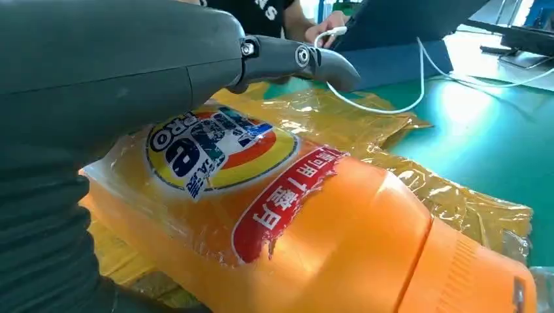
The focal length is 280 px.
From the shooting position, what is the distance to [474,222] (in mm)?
162

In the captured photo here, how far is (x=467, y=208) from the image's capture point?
6.80 inches

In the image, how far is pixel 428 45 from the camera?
0.446 m

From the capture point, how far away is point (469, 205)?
176 millimetres

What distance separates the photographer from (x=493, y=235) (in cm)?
15.4

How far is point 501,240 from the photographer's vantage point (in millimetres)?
151

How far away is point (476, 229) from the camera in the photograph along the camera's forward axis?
0.517 ft
